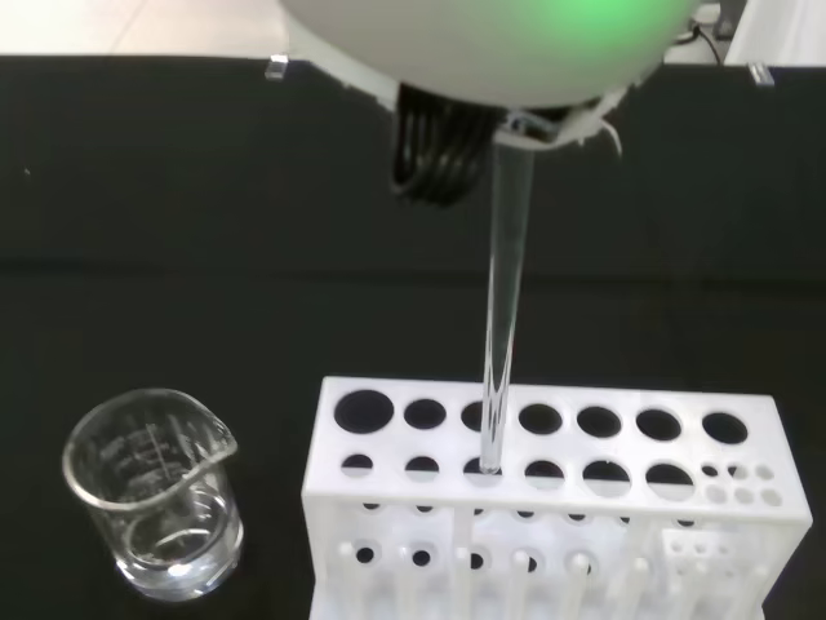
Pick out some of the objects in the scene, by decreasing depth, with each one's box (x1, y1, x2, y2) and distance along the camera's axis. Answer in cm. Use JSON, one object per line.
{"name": "glass beaker", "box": [62, 389, 243, 602], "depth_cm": 42.0}
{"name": "white test tube rack", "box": [302, 377, 812, 620], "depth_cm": 35.3}

